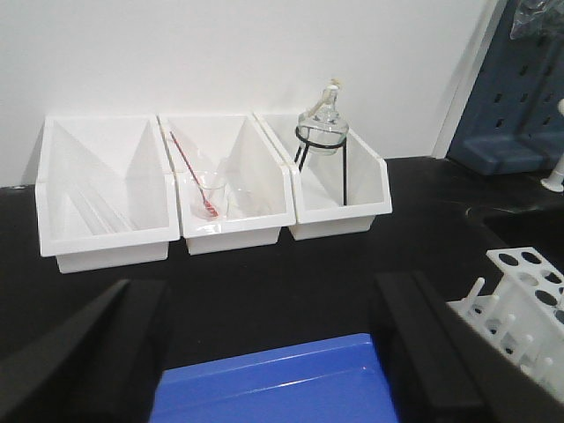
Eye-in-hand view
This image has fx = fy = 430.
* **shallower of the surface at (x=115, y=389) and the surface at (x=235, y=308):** the surface at (x=115, y=389)
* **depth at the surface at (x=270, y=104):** 744 mm
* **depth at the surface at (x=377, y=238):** 683 mm
